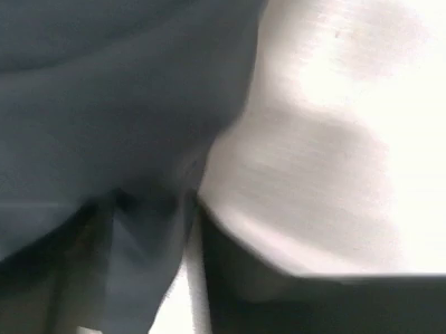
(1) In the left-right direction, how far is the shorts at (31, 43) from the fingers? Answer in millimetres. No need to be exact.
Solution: Left by 40mm.
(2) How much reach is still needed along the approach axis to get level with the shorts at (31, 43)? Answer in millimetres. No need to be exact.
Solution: 41mm.
